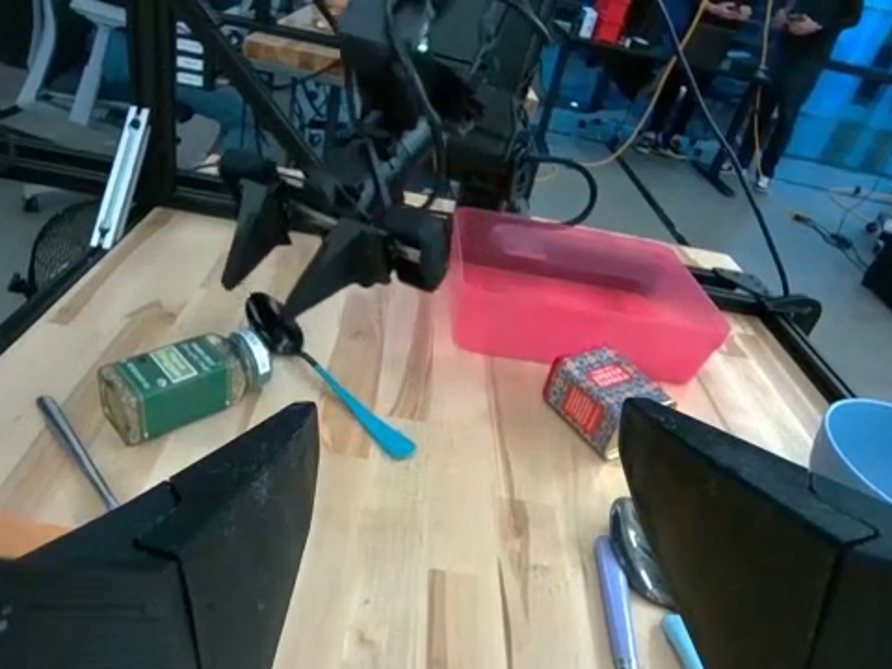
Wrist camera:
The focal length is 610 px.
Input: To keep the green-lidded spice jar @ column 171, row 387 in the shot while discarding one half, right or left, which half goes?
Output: Right
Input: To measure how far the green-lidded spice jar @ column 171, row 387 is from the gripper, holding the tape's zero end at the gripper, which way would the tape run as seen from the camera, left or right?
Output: Left
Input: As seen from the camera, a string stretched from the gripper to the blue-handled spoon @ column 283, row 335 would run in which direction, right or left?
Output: Left
